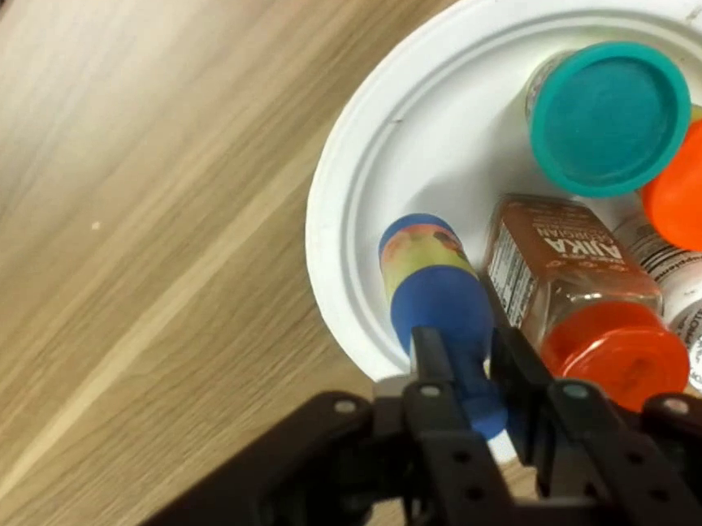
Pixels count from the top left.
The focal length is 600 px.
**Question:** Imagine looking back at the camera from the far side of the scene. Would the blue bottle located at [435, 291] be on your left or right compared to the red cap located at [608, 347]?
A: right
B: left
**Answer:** A: right

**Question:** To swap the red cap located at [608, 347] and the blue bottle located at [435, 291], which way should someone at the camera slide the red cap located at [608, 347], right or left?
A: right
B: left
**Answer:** B: left

